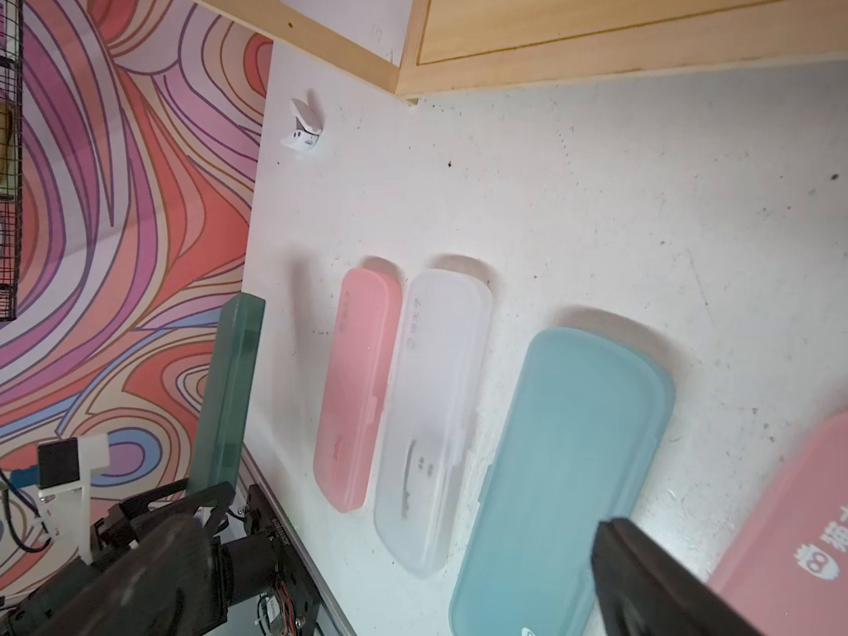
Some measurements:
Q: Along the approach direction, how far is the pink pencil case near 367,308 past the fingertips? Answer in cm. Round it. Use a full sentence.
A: The forward distance from the fingertips along the approach axis to the pink pencil case near 367,308 is 27 cm.
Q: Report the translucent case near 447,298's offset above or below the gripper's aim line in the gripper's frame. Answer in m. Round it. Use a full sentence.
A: The TCP, moving up or down in the tool frame to center on the translucent case near 447,298, needs to go 0.03 m down.
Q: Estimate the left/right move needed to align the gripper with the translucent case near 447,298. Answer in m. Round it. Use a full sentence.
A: To be in line with the translucent case near 447,298, the fingertips should slide 0.03 m right.
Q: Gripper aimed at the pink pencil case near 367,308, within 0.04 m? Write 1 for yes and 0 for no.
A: 0
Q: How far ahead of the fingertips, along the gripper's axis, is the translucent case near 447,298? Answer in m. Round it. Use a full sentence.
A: Along the gripper's pointing direction, the translucent case near 447,298 lies ahead of the fingertips by 0.20 m.
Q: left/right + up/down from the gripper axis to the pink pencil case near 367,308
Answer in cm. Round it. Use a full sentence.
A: The in-plane displacement from the gripper axis to the pink pencil case near 367,308 amounts to 4 cm left and 7 cm down.
